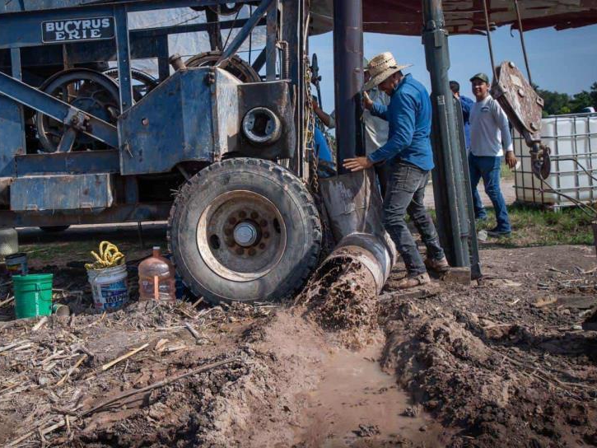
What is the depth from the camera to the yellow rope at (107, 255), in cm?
565.6
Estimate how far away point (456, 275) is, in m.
5.598
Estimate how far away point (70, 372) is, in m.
4.270
